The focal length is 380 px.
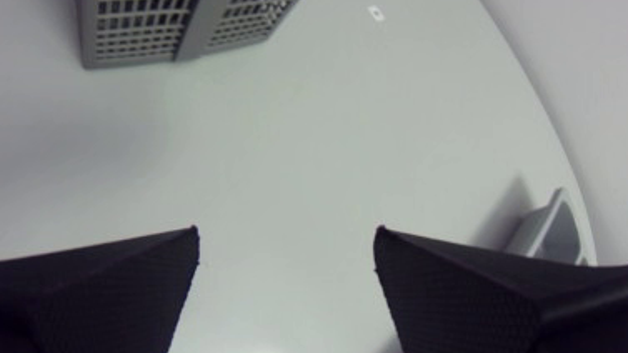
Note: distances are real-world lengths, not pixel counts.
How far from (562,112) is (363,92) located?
413 mm

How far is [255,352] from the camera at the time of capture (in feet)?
0.733

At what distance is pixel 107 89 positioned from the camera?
0.215m

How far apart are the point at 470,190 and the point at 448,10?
0.802 feet

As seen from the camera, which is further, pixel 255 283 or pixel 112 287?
pixel 255 283

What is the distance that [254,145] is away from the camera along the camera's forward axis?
0.259m

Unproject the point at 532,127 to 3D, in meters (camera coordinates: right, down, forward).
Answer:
(0.316, -0.063, 0.479)

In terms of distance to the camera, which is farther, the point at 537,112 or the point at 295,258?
the point at 537,112

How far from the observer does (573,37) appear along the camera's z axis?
44.3 cm

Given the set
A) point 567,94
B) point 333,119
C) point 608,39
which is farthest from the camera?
point 567,94

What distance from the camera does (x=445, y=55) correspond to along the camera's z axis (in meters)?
0.406

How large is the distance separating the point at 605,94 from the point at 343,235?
48.9 centimetres

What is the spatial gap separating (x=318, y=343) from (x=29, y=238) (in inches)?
7.80

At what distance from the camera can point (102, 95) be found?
212 millimetres

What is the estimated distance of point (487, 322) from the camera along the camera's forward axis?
0.058 meters

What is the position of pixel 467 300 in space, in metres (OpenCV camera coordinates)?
(0.029, 0.024, 0.065)

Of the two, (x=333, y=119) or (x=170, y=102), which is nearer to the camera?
(x=170, y=102)

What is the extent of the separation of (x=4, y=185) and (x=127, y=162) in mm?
82

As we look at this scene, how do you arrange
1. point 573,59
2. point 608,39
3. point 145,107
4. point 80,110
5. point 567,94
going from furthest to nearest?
point 567,94, point 573,59, point 608,39, point 145,107, point 80,110

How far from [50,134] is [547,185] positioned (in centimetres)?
56.3

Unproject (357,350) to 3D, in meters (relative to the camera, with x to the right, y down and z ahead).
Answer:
(0.033, 0.129, 0.259)

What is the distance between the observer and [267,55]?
0.283 meters

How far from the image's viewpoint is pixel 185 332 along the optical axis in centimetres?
20.6
